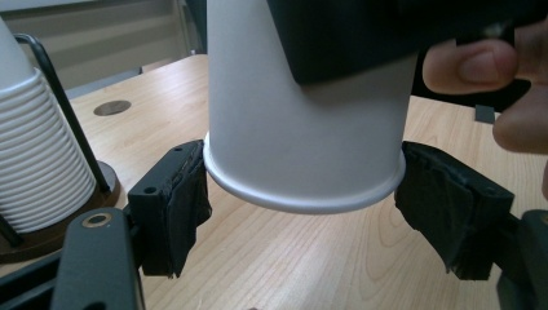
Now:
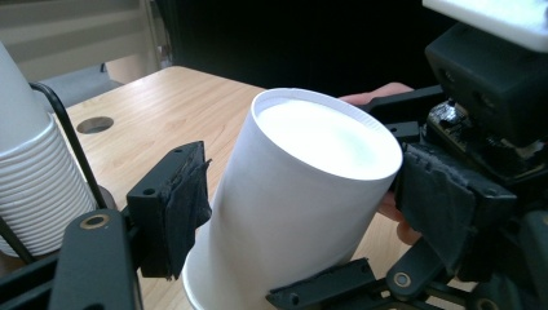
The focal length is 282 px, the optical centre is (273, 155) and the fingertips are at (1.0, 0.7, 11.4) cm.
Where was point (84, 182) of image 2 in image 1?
[80, 155]
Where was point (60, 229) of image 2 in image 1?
[48, 203]
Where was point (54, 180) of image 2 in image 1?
[38, 143]
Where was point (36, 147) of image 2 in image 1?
[11, 100]
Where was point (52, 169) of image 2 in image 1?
[35, 129]
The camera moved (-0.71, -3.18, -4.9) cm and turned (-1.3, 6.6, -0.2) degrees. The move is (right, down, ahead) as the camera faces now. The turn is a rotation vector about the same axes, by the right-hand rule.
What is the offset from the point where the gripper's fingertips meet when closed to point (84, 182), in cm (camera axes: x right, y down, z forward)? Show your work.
In image 1: (80, 155)
Lens distortion: small
Without the rotation = (80, 155) rotated by (1.3, -6.6, 0.2) degrees = (28, 147)
Shift in x = 28 - 84 = -56 px
Pixels from centre = 28 - 273 = -245 px
Depth = (focal length * move right - pixels from centre * move ahead) / shift = (282 * (-0.71) - (-245) * (-4.9)) / (-56) = (-200.22 - 1200.5) / (-56) = -1400.72 / (-56) = 25.0 cm
Right of the camera: about -17.0 cm
Down from the camera: about 2.5 cm
From the fingertips = (right, down, depth) - fingertips = (-17.0, 2.5, 25.0) - (1.0, 0.7, 11.4) = (-18.0, 1.8, 13.6) cm
If I closed now, would that point be between the fingertips? no
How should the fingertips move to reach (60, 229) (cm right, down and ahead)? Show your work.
In image 1: (48, 203)
Lens distortion: small
Without the rotation = (48, 203) rotated by (1.3, -6.6, 0.2) degrees = (-10, 200)
Shift in x = -10 - 60 = -70 px
Pixels from centre = -10 - 273 = -283 px
Depth = (focal length * move right - pixels from centre * move ahead) / shift = (282 * (-0.71) - (-283) * (-4.9)) / (-70) = (-200.22 - 1386.7) / (-70) = -1586.92 / (-70) = 22.7 cm
Right of the camera: about -17.5 cm
Down from the camera: about 6.1 cm
From the fingertips = (right, down, depth) - fingertips = (-17.5, 6.1, 22.7) - (1.0, 0.7, 11.4) = (-18.5, 5.4, 11.3) cm
If I closed now, would that point be between the fingertips? no
